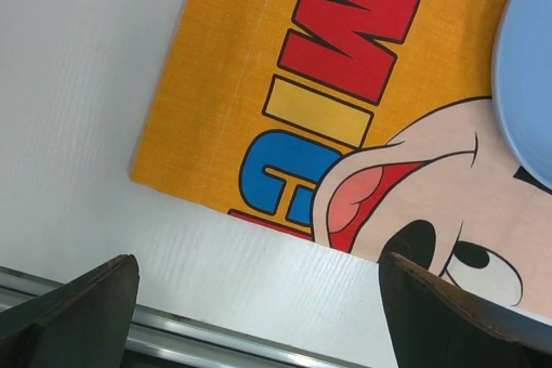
<question>Tell me if the blue plate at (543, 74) is further right than the fingers.
a: No
b: Yes</question>
<answer>b</answer>
<question>Estimate the camera's range to the blue plate.
a: 7.0 cm
b: 14.1 cm
c: 28.6 cm
d: 58.0 cm</question>
<answer>c</answer>
